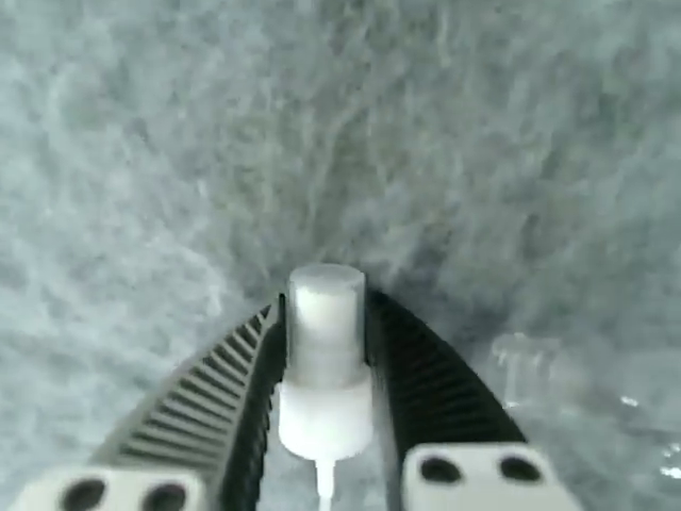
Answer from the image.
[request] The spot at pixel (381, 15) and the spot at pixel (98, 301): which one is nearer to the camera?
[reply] the spot at pixel (381, 15)
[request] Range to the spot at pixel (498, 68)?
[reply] 0.104 m
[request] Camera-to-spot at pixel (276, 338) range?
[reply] 0.113 m
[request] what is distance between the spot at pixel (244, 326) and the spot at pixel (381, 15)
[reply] 0.075 m
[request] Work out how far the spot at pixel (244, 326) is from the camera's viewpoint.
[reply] 0.115 m
